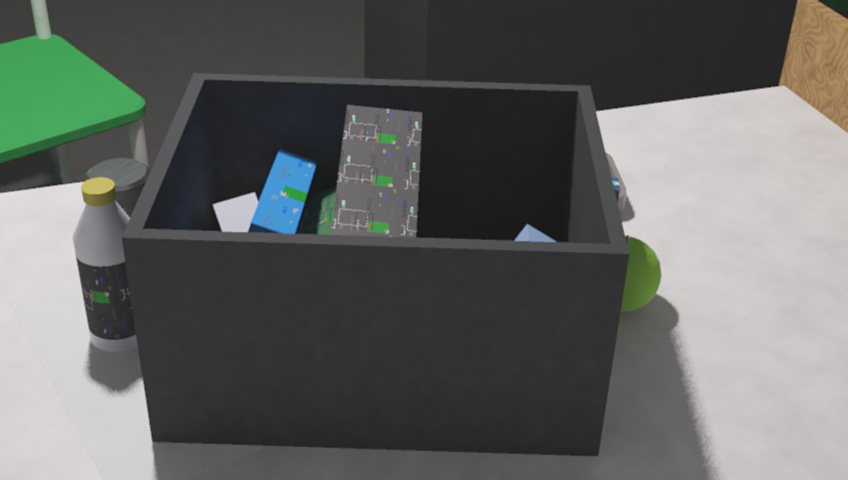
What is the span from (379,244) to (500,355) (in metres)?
0.148

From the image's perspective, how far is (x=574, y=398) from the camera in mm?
971

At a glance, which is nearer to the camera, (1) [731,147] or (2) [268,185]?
(2) [268,185]

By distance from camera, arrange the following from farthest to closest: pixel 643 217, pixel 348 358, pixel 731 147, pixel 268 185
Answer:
pixel 731 147 > pixel 643 217 > pixel 268 185 > pixel 348 358

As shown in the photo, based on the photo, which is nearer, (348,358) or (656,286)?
(348,358)

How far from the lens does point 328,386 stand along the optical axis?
969 millimetres

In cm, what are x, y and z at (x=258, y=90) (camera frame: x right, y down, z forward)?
(-16.6, -15.0, 113.1)

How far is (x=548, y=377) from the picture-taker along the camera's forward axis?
0.958 metres

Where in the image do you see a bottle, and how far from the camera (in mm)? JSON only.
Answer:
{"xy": [104, 267], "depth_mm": 1056}

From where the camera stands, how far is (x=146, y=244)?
89.0 cm

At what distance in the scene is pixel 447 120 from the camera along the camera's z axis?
1.146m

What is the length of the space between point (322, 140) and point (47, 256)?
13.56 inches

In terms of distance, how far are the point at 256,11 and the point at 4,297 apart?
8.442 ft

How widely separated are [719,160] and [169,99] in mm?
1978

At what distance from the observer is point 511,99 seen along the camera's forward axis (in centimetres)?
113.1

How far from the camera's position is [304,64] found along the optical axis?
3305 millimetres

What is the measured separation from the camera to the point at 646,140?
150.5 cm

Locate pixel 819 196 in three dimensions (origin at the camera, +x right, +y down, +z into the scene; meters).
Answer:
(0.490, -0.054, 1.396)
